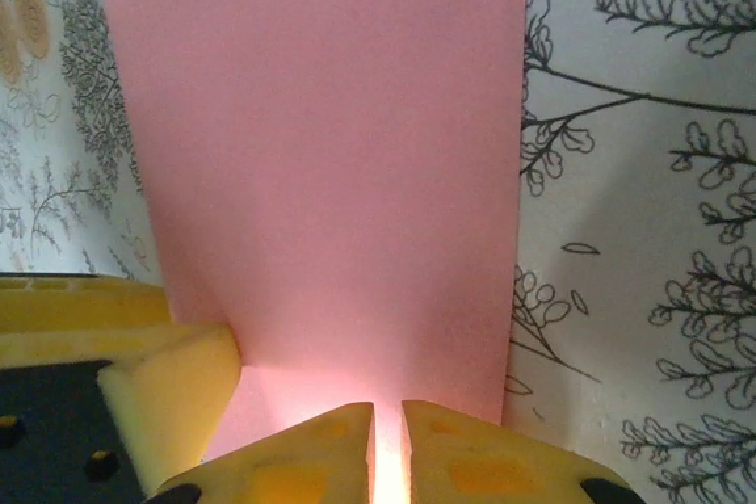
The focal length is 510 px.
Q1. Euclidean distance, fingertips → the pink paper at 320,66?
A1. Approx. 6.6 cm.

